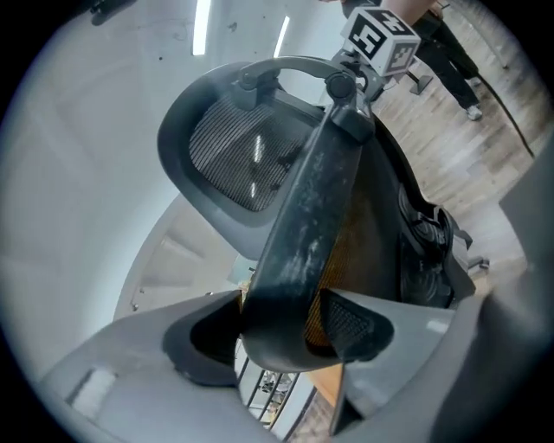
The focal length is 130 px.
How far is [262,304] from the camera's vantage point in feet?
0.31

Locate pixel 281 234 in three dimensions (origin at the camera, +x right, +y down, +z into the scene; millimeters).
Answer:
(2, 9, 100)

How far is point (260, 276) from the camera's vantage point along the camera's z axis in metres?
0.10

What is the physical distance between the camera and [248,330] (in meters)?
0.09

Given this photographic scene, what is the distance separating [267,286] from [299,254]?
0.04m

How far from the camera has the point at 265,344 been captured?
0.305 feet

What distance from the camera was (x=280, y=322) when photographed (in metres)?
0.10

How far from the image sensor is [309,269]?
0.10m

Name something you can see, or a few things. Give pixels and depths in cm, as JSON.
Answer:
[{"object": "dark frame bar", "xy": [311, 200], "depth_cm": 10.3}]

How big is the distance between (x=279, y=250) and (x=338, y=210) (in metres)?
0.06

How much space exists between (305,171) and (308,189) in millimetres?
16

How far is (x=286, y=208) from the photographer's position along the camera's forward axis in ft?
0.33

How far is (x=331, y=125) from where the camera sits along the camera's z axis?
110 mm

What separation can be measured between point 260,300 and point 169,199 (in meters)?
1.68

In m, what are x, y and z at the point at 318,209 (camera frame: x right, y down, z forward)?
(0.032, -0.011, 0.103)
